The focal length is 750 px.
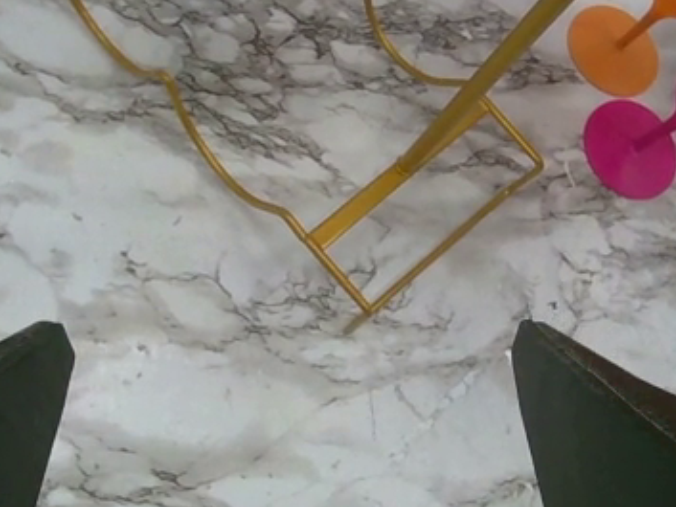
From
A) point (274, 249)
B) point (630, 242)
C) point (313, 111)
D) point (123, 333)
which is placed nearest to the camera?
point (123, 333)

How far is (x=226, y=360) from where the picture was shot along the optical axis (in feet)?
1.38

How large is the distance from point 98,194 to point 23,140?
0.171ft

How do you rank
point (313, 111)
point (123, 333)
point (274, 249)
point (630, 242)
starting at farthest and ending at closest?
point (630, 242) > point (313, 111) > point (274, 249) > point (123, 333)

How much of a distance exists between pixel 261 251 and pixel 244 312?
0.125ft

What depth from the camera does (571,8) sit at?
1.818 feet

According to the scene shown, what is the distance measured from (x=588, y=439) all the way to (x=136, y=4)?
42.8 centimetres

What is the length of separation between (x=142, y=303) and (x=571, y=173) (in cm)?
29.7

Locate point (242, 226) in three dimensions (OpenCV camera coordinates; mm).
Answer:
(-57, -16, 443)

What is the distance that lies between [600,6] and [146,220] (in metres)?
0.37

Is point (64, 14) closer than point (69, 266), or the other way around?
point (69, 266)

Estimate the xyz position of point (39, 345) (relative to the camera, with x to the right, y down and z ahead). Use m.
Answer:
(-0.053, 0.016, 0.132)

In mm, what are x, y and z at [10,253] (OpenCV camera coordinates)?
(-178, 0, 404)

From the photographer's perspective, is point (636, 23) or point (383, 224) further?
point (636, 23)

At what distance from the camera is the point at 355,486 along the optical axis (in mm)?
420

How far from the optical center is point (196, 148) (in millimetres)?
447

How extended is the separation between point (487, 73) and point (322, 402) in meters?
0.21

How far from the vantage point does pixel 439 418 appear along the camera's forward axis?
0.44m

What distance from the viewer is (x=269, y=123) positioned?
1.524ft

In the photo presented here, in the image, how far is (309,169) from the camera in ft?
1.52

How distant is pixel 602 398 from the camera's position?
10.4 centimetres

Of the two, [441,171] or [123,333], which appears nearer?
[123,333]

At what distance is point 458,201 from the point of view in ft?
1.59
